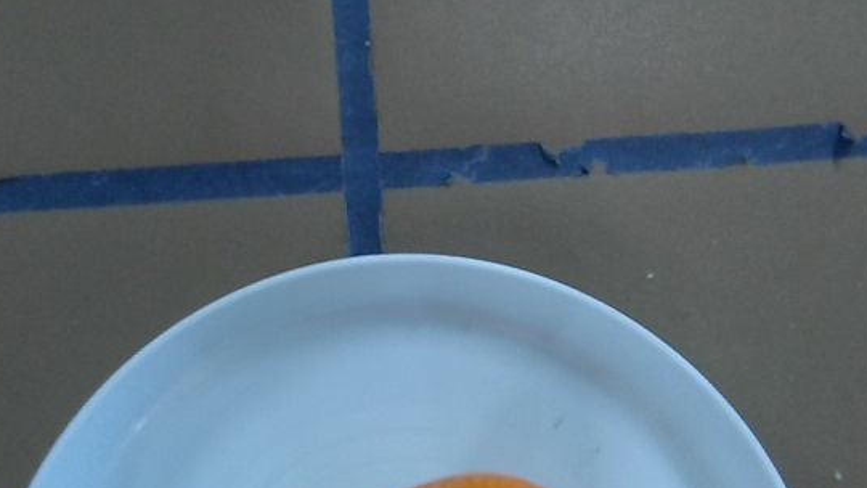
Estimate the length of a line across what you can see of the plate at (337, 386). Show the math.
Physical size ≈ 16.3 cm
Edge pixels: (50, 453), (765, 453)
Size in pixels = 765 − 50 = 715 px
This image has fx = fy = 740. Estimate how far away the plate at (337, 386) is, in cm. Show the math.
Depth = focal length × physical size ÷ size in pixels = 740 × 16.3 ÷ 715 = 16.9 cm
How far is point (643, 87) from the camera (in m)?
0.196
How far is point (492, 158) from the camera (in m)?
0.194
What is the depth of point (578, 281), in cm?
19.1
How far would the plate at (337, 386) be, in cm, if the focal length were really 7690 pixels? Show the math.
Depth = focal length × physical size ÷ size in pixels = 7690 × 16.3 ÷ 715 = 175.3 cm
